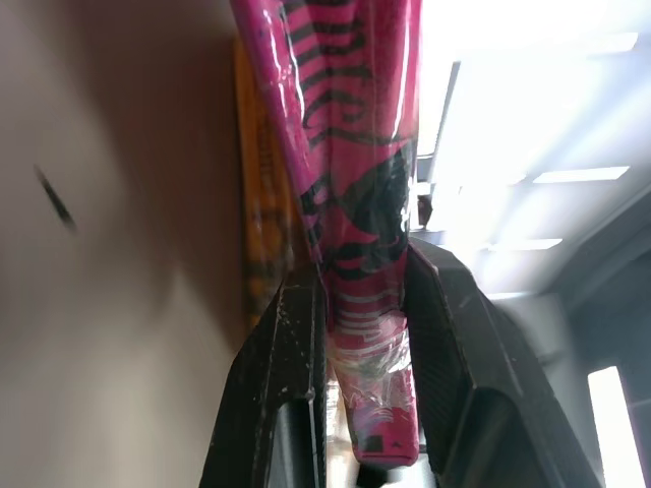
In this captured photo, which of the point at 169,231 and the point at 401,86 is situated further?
the point at 169,231

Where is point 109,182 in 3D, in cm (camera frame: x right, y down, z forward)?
(-4.6, -1.3, 8.5)

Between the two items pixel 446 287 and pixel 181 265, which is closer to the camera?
pixel 446 287

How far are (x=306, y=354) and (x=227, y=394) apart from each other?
14 mm

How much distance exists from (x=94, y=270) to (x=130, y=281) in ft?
0.036

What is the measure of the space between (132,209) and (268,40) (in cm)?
5.1

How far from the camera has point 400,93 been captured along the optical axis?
0.068m

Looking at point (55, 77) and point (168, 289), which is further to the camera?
point (168, 289)

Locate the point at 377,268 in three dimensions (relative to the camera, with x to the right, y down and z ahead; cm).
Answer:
(1.1, 0.5, 8.2)

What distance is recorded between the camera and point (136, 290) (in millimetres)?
92

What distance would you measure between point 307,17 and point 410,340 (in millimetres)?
65

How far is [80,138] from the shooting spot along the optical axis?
7.8cm

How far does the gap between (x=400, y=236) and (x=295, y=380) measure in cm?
3.4

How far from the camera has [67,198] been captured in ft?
0.244

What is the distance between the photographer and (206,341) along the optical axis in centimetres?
12.1

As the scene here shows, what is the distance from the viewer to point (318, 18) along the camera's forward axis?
65 mm

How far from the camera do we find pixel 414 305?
81mm

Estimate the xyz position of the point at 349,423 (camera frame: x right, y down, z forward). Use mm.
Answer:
(7, 55, 124)

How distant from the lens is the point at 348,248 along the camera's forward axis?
0.260 ft

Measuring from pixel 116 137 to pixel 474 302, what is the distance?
0.081 m

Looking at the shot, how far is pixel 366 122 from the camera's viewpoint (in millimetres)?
70
